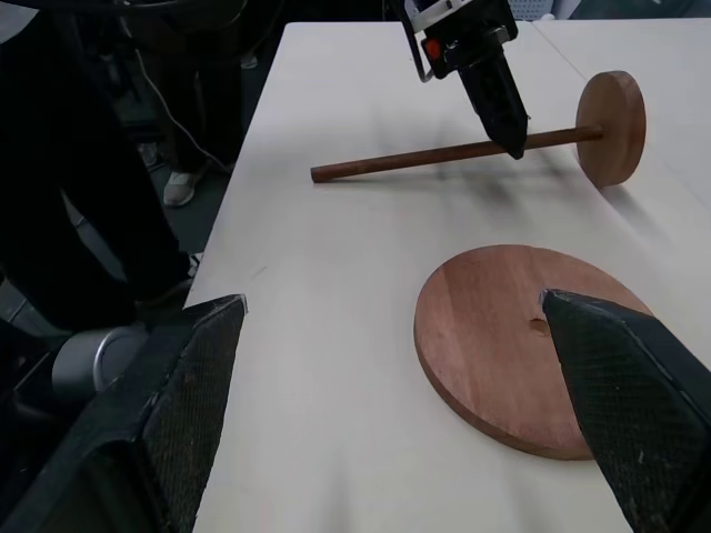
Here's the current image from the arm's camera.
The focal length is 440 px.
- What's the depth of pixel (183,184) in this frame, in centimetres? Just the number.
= 147.9
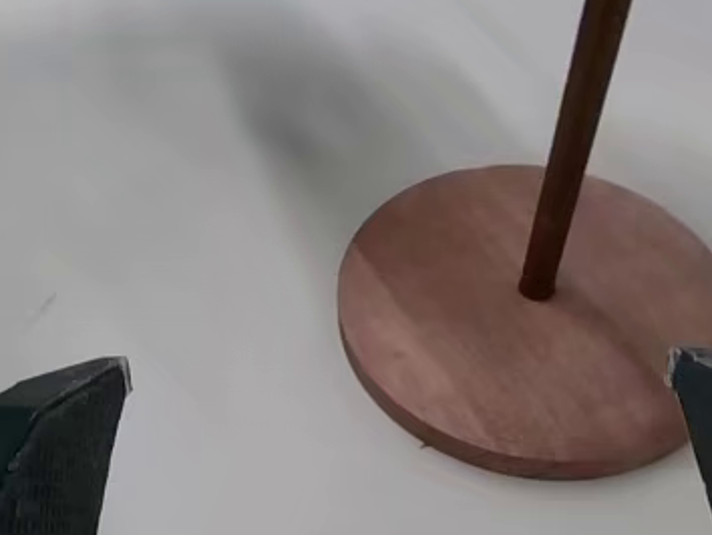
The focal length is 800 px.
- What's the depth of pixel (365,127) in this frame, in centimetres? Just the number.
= 35.5
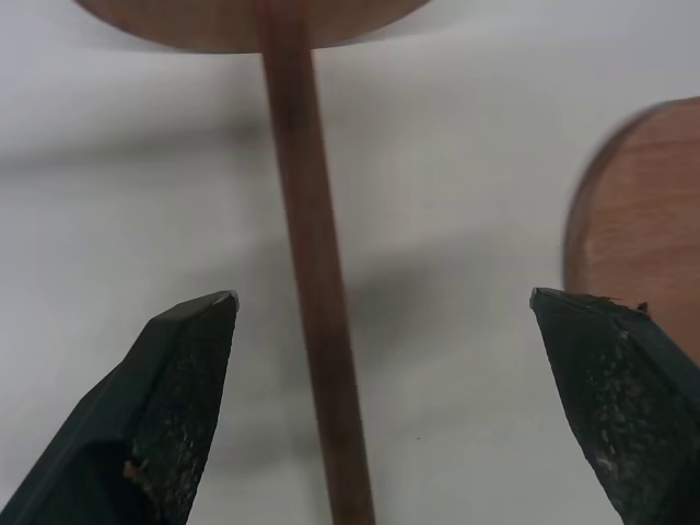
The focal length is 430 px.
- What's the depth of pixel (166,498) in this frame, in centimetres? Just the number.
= 6.4
